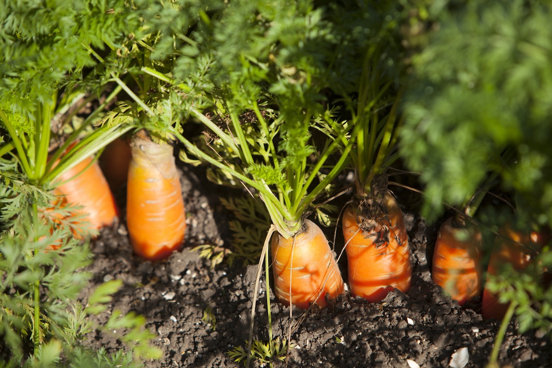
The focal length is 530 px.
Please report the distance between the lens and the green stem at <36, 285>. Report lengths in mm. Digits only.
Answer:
294
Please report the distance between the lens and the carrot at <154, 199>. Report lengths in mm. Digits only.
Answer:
376
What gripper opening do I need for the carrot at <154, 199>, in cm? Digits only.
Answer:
4.0
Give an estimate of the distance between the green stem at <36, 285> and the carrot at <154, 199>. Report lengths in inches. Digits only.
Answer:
4.1
